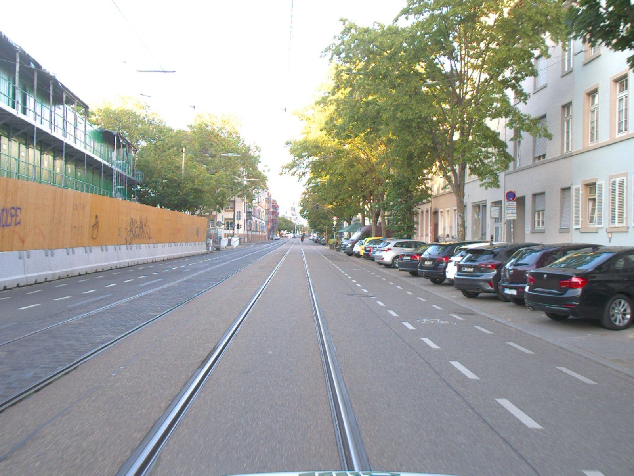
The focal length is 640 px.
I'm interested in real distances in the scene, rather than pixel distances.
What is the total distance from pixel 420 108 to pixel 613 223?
768cm

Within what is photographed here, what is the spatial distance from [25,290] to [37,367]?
12.8 metres

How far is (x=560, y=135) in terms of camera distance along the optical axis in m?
26.8

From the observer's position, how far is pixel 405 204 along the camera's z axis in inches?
1479

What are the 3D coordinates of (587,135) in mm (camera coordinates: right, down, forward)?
(10342, -3729, 24507)

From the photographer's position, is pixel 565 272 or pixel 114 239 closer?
pixel 565 272

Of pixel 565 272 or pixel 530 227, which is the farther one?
pixel 530 227

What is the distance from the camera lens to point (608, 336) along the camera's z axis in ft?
36.6

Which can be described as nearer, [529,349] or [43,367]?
[43,367]

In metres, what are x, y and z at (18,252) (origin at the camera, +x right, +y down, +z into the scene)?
(-8.83, 0.40, 18.88)

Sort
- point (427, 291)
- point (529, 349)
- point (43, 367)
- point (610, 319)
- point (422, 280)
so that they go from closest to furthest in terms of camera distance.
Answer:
1. point (43, 367)
2. point (529, 349)
3. point (610, 319)
4. point (427, 291)
5. point (422, 280)

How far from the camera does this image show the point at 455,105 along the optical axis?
2620 cm

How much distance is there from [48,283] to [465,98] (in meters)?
15.9

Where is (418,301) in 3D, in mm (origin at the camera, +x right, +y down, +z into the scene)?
(2733, 1629, 17219)

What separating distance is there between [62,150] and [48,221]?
55.9ft

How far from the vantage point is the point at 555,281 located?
12.1m

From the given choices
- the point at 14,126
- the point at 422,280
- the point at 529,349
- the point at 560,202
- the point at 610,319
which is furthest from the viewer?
the point at 14,126

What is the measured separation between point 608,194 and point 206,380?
19.7 metres

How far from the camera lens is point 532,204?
3000 centimetres

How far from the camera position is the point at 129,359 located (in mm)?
8098

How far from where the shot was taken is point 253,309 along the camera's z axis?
1352cm

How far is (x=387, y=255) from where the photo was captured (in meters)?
34.4

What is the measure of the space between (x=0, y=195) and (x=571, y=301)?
14697 mm
